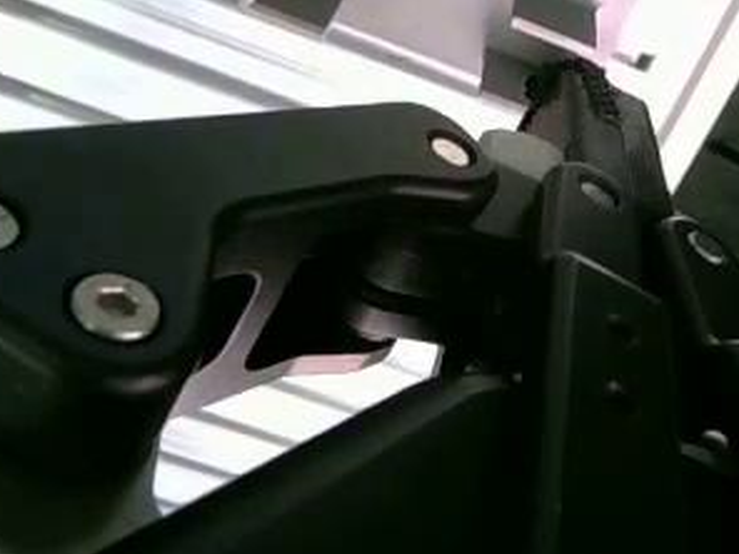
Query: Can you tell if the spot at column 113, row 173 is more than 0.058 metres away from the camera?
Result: yes
